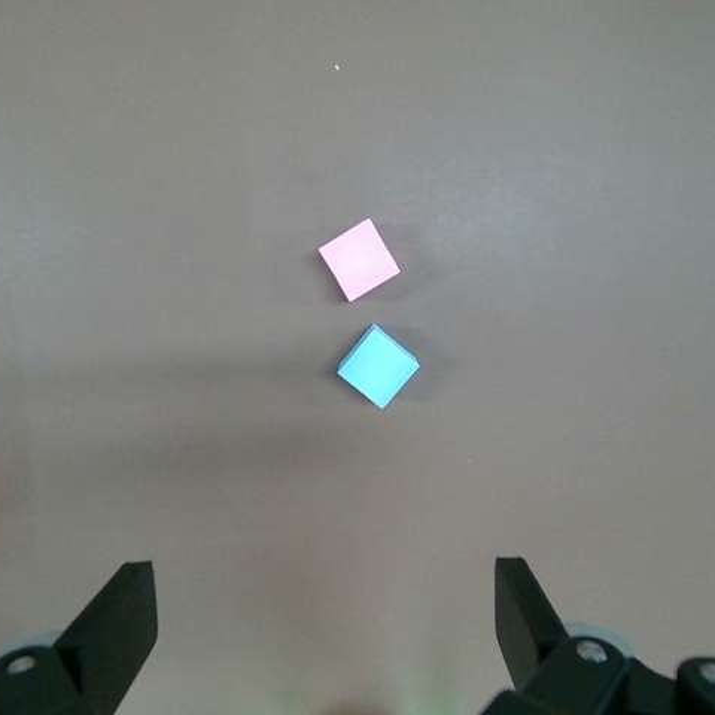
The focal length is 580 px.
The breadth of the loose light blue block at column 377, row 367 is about 6.2 cm.
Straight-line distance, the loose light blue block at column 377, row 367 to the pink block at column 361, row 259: 10.9 cm.
